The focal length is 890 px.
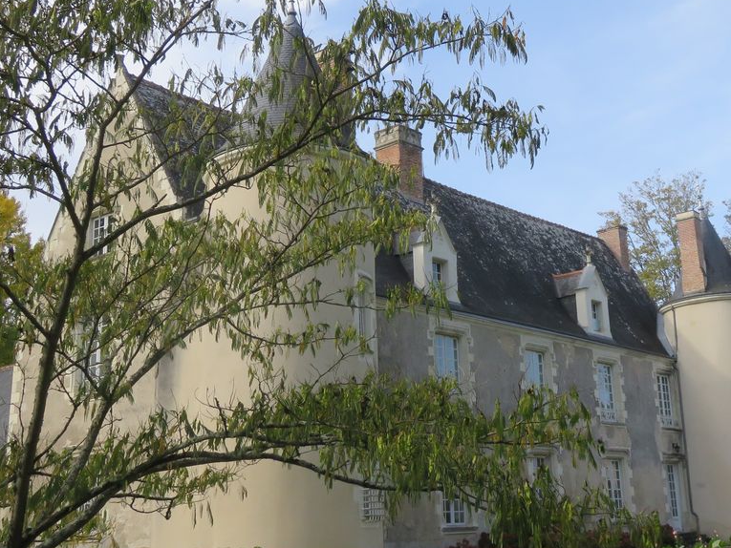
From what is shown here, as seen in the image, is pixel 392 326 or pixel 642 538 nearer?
pixel 642 538

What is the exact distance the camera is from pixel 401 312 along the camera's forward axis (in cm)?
1478

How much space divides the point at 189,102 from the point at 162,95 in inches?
318

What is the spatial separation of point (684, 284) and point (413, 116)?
17453mm

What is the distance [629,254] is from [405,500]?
15.0 meters

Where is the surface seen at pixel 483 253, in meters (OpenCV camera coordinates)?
(2.46, -0.43, 18.77)

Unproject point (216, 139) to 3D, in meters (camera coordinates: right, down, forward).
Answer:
(-1.28, -1.15, 7.63)

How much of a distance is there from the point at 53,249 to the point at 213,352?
4.27 metres

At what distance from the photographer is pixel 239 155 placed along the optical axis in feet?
22.7

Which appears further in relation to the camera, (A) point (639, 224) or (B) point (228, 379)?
(A) point (639, 224)

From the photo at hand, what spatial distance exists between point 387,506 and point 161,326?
2.27 meters

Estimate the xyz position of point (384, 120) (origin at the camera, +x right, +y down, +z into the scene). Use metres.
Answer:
(0.13, -1.07, 6.22)

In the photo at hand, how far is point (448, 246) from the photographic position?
16335 millimetres

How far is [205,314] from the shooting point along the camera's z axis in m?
6.81

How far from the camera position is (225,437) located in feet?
19.9

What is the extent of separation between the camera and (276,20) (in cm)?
605

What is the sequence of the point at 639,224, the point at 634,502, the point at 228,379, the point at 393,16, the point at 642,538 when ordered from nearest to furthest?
1. the point at 642,538
2. the point at 393,16
3. the point at 228,379
4. the point at 634,502
5. the point at 639,224

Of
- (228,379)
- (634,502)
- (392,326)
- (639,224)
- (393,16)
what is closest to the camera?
(393,16)

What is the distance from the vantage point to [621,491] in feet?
62.6

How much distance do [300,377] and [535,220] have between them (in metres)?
12.3

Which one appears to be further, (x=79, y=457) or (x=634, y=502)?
(x=634, y=502)

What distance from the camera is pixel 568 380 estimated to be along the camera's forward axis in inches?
721

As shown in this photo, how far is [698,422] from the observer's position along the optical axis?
69.1 feet
